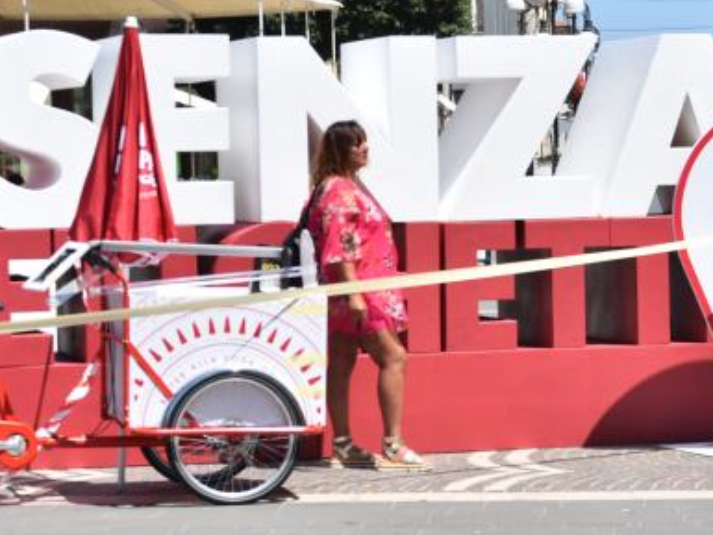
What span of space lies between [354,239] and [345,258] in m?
0.10

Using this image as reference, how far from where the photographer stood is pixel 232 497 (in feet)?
30.7

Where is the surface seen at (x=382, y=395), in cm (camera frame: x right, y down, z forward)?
(12, 59, 1020)

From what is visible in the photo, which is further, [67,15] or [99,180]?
[67,15]

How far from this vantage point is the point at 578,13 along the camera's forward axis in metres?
45.7

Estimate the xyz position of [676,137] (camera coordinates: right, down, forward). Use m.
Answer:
(1.68, -0.68, 11.66)

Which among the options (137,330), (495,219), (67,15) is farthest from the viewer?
(67,15)

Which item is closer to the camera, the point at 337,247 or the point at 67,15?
the point at 337,247

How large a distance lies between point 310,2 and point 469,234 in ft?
36.4

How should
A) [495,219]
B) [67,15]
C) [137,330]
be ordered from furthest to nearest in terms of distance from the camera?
[67,15], [495,219], [137,330]

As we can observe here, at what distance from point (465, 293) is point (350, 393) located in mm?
739

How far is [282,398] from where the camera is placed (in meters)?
9.38

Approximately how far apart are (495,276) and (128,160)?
181 cm

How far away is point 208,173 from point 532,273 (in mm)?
12756

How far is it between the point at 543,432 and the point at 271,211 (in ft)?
5.68

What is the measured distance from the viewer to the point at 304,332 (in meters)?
9.50

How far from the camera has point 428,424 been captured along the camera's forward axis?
10725 millimetres

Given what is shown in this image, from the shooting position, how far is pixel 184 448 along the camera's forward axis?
9.39 metres

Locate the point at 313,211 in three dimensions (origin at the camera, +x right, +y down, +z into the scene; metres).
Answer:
(-0.19, -0.25, 10.05)

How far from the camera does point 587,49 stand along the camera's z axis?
36.1 feet

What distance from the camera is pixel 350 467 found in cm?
1038

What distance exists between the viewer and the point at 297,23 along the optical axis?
41018 mm
